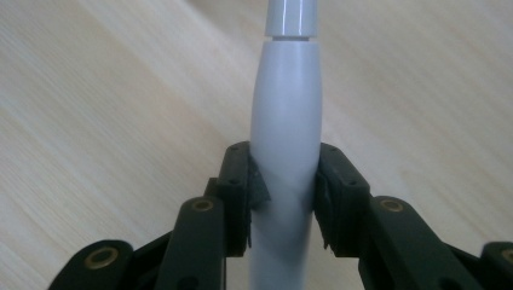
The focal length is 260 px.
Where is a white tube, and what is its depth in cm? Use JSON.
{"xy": [287, 99], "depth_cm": 8.1}
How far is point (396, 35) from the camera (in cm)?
18.5
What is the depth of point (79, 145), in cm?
17.6
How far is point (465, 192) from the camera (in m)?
0.18
